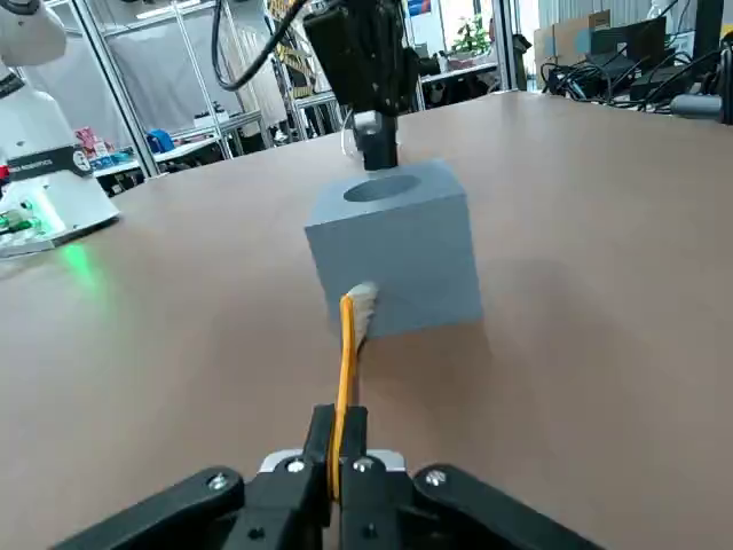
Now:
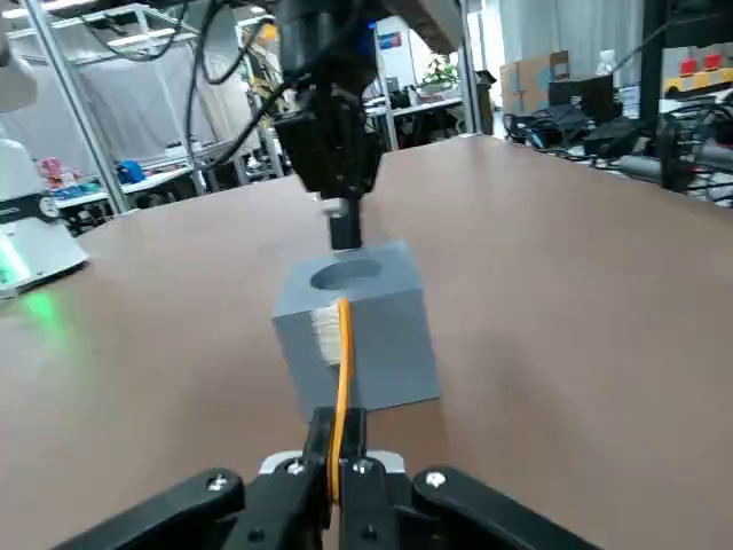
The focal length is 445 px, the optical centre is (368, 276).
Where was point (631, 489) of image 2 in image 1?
[702, 396]
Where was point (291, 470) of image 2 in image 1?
on the gripper
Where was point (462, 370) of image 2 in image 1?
[503, 293]
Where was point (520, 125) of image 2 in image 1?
[560, 76]
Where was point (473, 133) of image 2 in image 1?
[508, 90]
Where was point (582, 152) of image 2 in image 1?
[628, 99]
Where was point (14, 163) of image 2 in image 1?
[47, 115]
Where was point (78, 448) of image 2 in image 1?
[111, 369]
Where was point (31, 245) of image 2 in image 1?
[65, 199]
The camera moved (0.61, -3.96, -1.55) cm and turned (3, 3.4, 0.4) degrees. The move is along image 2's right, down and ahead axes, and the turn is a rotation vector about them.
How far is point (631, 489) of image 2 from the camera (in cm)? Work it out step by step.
Same point in image 1: (702, 396)
Lens distortion: small
With the camera's turn undone = (702, 396) rotated by (-3, -3.4, -0.4) degrees = (668, 414)
Parallax in y = 414 - 489 = -75 px
Pixels from centre = 414 - 276 = 138 px
Depth = (focal length * move down - pixels from centre * move ahead) / parallax = (445 * (-3.96) - 138 * (-1.55)) / (-75) = (-1762.2 - (-213.9)) / (-75) = -1548.3 / (-75) = 20.6 cm
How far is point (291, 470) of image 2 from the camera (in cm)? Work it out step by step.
Same point in image 1: it moves with the camera, so can't triangulate
Depth ≈ 11.0 cm
